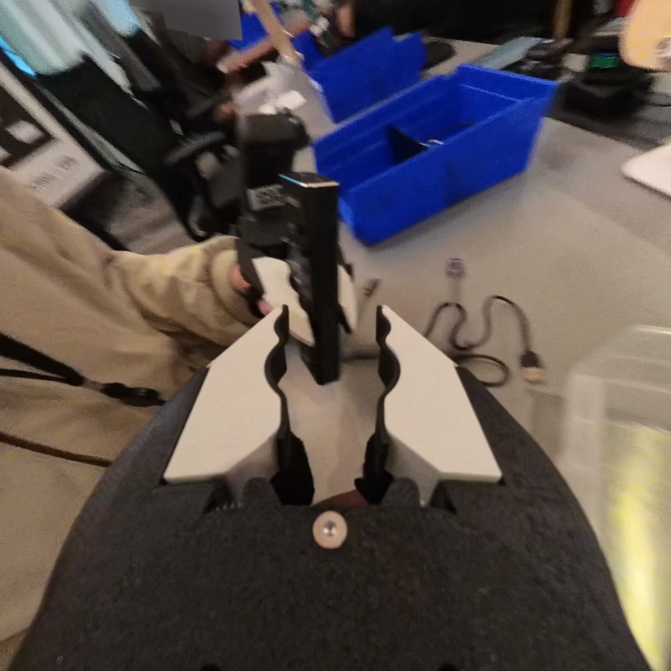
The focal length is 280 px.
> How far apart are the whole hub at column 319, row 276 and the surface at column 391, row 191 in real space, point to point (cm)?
Around 25.5 cm.
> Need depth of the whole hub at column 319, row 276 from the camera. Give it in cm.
19.4 cm.
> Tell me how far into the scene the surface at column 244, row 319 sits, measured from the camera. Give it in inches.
14.2 in or so.
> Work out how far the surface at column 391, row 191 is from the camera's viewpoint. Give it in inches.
14.9 in.
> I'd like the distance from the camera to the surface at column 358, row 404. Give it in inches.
The depth is 12.0 in.
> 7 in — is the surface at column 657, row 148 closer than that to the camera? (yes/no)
no
